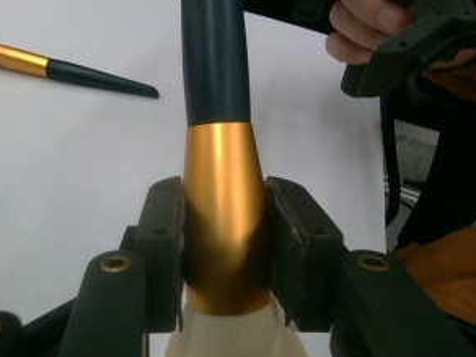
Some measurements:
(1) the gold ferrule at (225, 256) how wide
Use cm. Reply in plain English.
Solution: A gripper closing on the gold ferrule at (225, 256) needs an opening of about 1.7 centimetres.
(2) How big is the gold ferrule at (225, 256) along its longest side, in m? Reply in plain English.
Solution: Judging from the image, the gold ferrule at (225, 256) is about 0.041 metres long.
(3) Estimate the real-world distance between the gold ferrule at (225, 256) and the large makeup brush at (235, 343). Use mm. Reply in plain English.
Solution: The large makeup brush at (235, 343) lies at a distance from the gold ferrule at (225, 256) of about 19 millimetres.
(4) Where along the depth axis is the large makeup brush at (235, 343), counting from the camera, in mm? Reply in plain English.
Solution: From the lens, the large makeup brush at (235, 343) is about 75 millimetres away.
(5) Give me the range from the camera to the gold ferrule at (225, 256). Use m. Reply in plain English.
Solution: The gold ferrule at (225, 256) appears at a camera distance of 0.075 metres.
